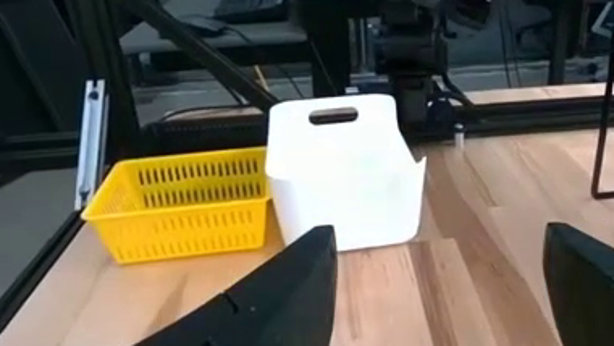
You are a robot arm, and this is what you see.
[request] What distance separates the spot at pixel (201, 186) from the camera?
A: 22.9 inches B: 13.1 inches
[reply] A: 22.9 inches
[request] How far does the camera sit from the spot at pixel (175, 183)?
A: 22.8 inches B: 35.6 inches
[reply] A: 22.8 inches
[request] Please tell me the depth of the spot at pixel (155, 308) as seen from the camera.
A: 74.9 inches B: 155.4 inches C: 17.4 inches D: 36.1 inches
[reply] C: 17.4 inches
[request] What depth would a depth sensor at the camera report for the spot at pixel (185, 62)?
A: 68.8 inches B: 41.6 inches
[reply] B: 41.6 inches
[request] between the spot at pixel (209, 21) and the spot at pixel (193, 122) which is further from camera
A: the spot at pixel (209, 21) B: the spot at pixel (193, 122)
[reply] A: the spot at pixel (209, 21)
[request] need distance the spot at pixel (446, 118) to the spot at pixel (155, 308)
A: 11.0 inches B: 16.3 inches
[reply] B: 16.3 inches
[request] What is the direct line distance between the spot at pixel (201, 186) and the spot at pixel (175, 183)?
A: 0.5 inches B: 1.0 inches
[reply] B: 1.0 inches
